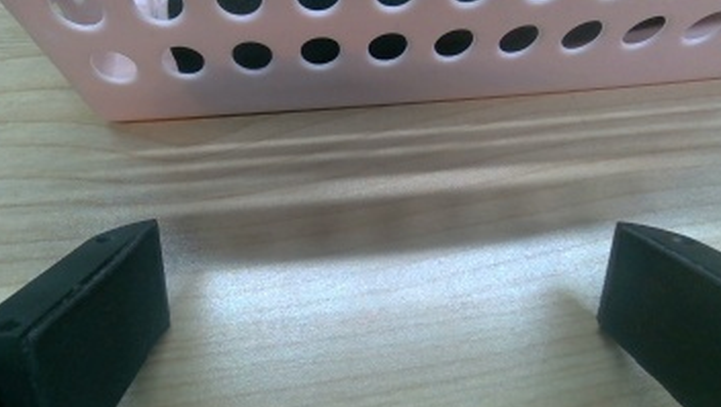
At what distance from the camera does the surface at (658, 399) appear?
Around 11.5 cm.
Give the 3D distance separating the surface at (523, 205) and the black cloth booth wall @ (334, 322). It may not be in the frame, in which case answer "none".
none
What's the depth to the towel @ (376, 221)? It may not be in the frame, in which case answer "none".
none
Give the pixel coordinates of the basket wall. It may not be in the frame, in which case answer "none".
(400, 58)
